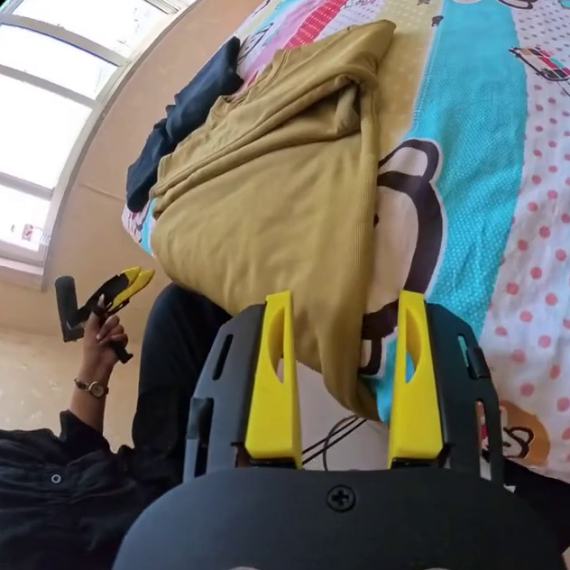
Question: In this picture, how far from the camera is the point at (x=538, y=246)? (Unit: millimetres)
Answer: 115

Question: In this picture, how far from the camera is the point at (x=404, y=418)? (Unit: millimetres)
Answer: 59

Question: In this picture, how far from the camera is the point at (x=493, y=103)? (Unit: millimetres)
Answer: 150

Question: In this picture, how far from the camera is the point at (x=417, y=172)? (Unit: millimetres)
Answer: 185

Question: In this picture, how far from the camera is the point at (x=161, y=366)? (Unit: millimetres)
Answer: 413

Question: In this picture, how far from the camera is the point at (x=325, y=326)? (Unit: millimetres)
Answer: 198

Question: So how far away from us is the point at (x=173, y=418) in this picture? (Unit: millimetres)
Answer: 358

